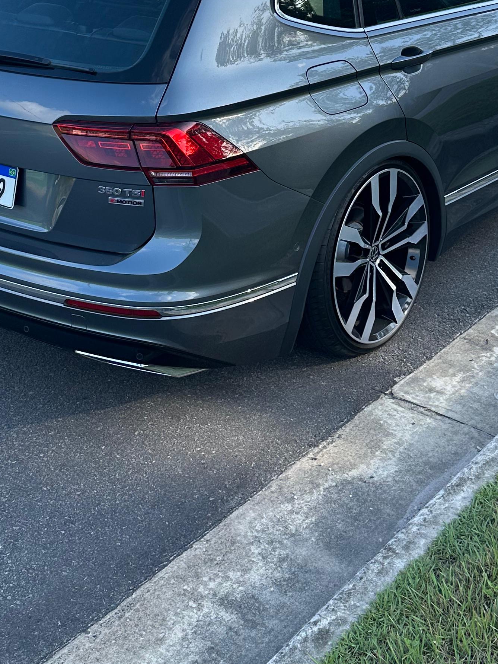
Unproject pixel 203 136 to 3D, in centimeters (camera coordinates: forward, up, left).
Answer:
(319, 59, 14)

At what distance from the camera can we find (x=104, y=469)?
3.64 metres

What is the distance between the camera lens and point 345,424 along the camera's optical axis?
12.5 feet

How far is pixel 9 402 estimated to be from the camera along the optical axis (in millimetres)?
4041

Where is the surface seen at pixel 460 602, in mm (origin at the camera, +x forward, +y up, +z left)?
(2735, -654, -519)

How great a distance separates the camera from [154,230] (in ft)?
10.8

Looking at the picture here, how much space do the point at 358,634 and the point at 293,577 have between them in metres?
0.41

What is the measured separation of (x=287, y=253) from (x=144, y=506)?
92cm

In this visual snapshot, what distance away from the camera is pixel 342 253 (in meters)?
3.90

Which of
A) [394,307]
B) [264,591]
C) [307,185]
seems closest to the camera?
[264,591]

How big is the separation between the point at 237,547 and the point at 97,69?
4.90 ft

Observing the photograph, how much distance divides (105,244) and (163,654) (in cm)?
121

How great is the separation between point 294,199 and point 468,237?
201 centimetres

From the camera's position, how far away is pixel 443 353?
4231mm

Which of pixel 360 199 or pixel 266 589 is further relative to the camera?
pixel 360 199

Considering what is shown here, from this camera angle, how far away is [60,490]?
139 inches

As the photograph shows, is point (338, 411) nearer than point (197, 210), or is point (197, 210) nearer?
point (197, 210)

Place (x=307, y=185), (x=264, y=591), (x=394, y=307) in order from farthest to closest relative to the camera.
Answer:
(x=394, y=307) > (x=307, y=185) > (x=264, y=591)

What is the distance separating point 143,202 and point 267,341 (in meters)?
0.70

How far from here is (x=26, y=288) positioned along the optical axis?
11.5 ft

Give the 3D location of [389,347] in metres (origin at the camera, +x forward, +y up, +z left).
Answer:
(4.34, -0.06, -0.57)

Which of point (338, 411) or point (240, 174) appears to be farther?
point (338, 411)

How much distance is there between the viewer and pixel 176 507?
3436mm
